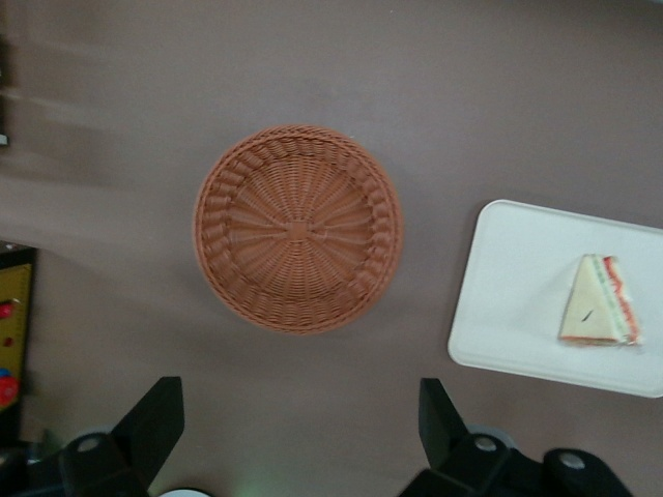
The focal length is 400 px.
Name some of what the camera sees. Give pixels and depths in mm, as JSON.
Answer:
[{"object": "basket", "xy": [296, 227], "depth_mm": 602}]

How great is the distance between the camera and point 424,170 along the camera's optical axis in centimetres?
60.2

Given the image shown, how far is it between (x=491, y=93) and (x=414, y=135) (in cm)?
12.6

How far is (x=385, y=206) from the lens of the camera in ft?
1.847

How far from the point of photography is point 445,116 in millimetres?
590

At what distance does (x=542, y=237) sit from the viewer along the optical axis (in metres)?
0.612

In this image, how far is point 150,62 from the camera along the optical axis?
0.580m

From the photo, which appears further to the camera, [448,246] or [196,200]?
[448,246]

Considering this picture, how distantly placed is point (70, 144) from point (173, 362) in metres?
0.370

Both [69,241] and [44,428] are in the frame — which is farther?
[44,428]

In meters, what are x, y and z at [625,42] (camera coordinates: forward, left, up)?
(0.574, -0.417, 0.302)

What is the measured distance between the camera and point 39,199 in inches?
24.03

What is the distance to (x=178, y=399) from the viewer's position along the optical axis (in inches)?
5.68

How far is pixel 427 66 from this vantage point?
0.580 m

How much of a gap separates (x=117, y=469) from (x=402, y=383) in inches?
23.86

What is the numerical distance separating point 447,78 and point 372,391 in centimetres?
49.7

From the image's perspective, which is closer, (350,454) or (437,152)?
(437,152)

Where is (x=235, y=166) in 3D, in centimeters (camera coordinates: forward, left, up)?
(55.9, 13.7, 12.2)
